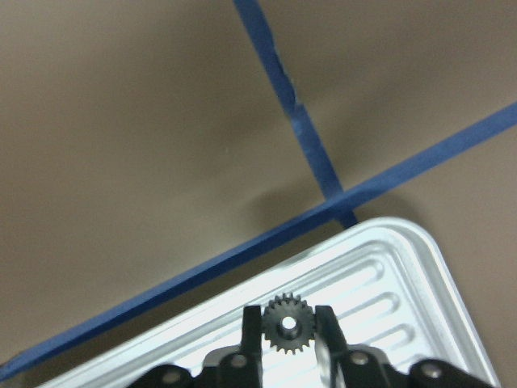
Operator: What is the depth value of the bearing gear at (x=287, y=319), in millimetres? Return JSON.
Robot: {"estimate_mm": 147}
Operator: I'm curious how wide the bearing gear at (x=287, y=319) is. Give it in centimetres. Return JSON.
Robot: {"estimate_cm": 2.0}
